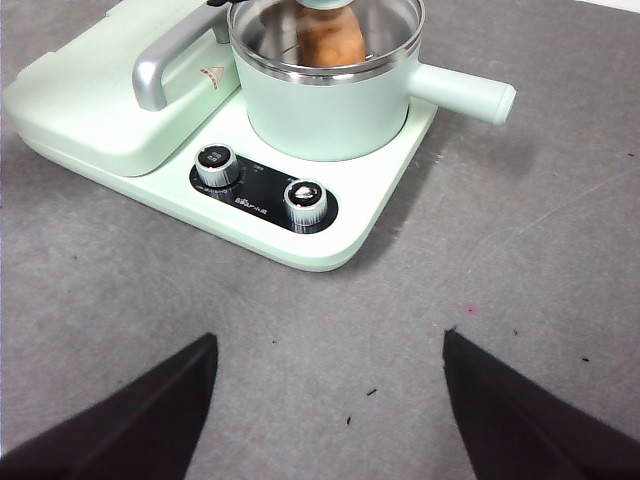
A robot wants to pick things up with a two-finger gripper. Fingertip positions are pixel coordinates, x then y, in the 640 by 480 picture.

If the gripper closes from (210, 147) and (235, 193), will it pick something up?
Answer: Yes

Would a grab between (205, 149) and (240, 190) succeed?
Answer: Yes

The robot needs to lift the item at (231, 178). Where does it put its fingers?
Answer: [[188, 164], [250, 177]]

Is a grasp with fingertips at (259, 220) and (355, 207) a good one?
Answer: Yes

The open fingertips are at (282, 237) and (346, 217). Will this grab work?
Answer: No

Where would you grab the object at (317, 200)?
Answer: [[272, 208], [340, 203]]

